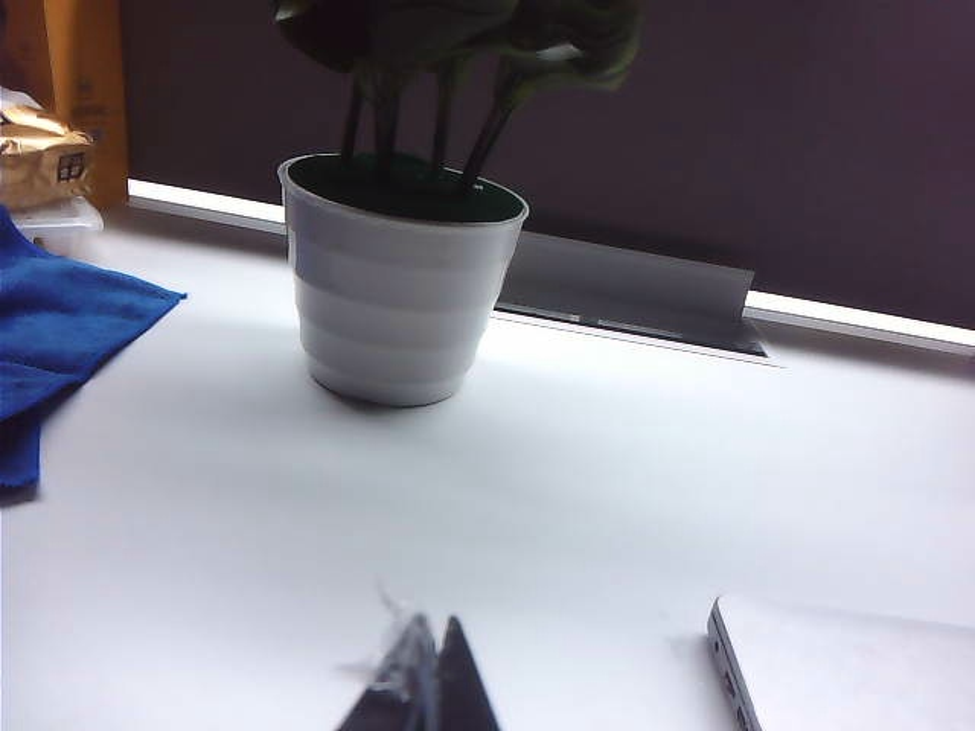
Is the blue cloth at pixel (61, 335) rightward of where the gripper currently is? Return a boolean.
false
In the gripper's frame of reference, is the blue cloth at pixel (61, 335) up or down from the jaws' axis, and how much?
down: 0.119 m
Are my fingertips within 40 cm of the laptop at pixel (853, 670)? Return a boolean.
true
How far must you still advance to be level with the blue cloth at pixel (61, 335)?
about 0.333 m
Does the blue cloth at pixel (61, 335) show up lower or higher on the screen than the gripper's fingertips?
higher
